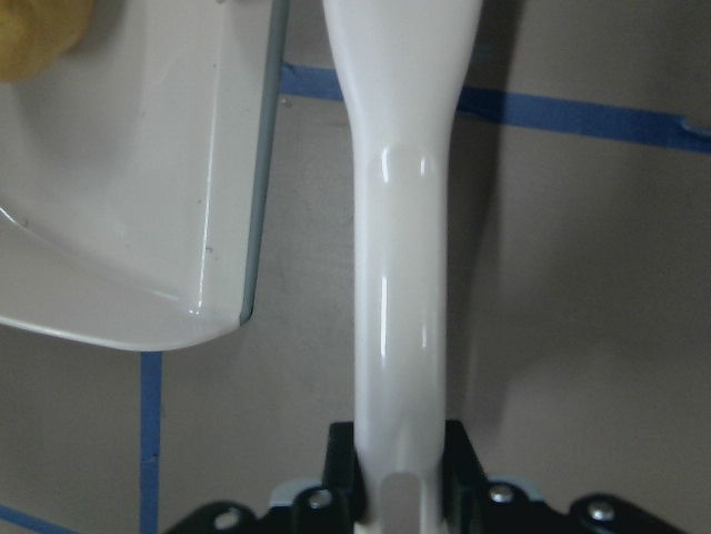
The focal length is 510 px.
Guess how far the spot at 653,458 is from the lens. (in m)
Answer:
I'd estimate 0.179 metres.
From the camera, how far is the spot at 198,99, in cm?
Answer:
Estimated at 18.5 centimetres.
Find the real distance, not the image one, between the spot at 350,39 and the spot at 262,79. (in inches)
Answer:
Close to 2.3 inches.
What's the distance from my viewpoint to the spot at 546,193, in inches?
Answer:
I'd say 6.5 inches.
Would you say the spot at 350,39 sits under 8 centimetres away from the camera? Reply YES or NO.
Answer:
NO
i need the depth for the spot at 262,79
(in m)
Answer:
The spot at 262,79 sits about 0.177 metres away.
